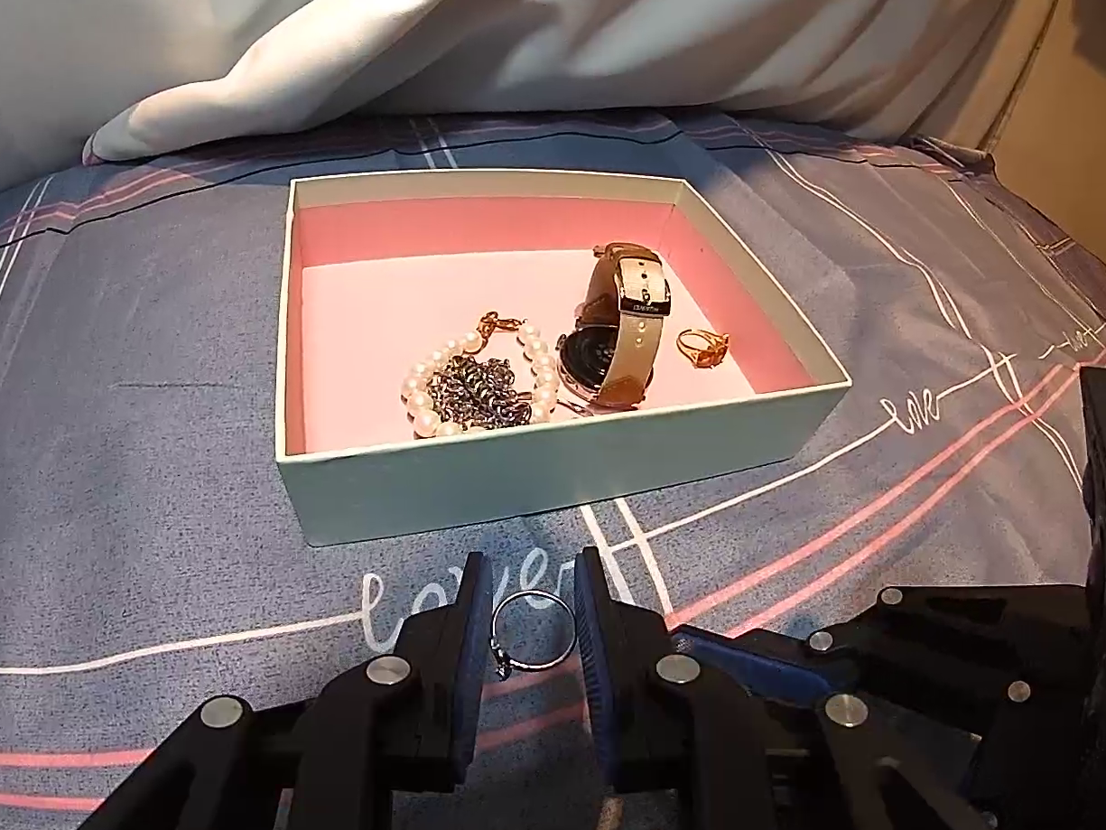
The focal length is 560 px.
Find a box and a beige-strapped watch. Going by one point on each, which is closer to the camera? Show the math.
Box: pixel (397, 262), depth ≈ 25.5 cm
Beige-strapped watch: pixel (592, 359), depth ≈ 22.5 cm
Depths: 22.5 < 25.5
Closer to the camera: beige-strapped watch
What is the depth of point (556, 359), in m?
0.23
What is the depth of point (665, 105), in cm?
40.3
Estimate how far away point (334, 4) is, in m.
0.21
